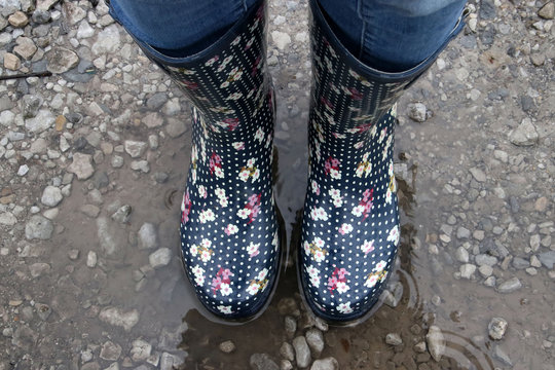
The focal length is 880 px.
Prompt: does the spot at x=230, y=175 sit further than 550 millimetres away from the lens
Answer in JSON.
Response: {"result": true}

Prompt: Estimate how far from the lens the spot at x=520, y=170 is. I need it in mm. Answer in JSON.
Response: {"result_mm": 1105}

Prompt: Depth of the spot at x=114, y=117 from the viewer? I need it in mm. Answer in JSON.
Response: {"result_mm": 1144}

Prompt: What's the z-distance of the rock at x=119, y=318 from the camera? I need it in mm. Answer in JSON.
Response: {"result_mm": 1023}

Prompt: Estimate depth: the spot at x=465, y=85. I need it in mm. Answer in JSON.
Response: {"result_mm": 1163}

